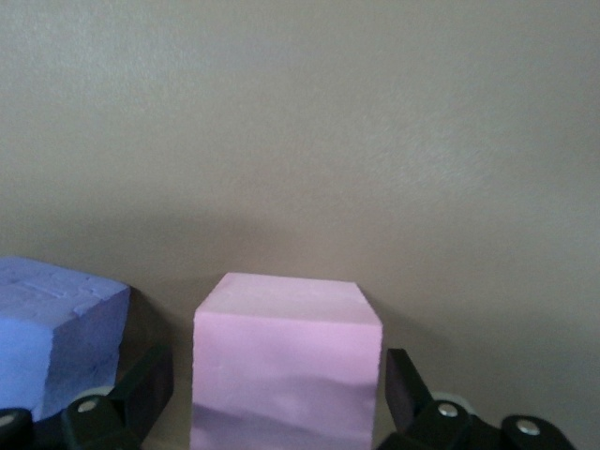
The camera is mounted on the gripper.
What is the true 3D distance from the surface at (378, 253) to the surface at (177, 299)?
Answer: about 0.099 m
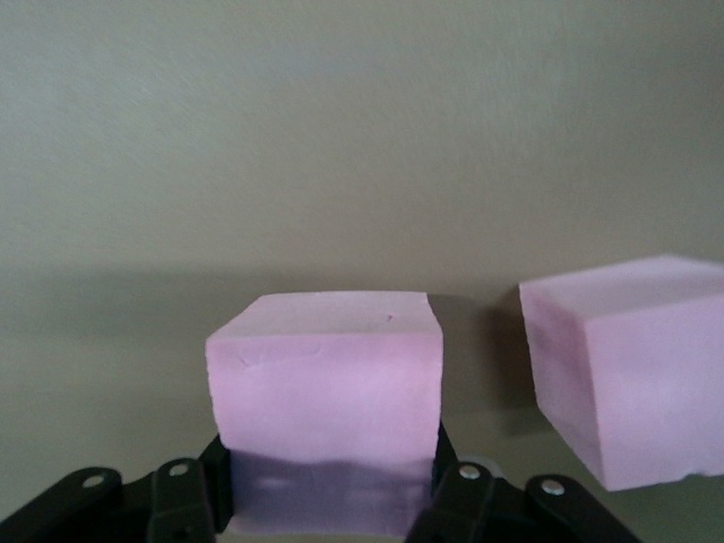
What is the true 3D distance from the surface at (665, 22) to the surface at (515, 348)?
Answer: about 0.139 m
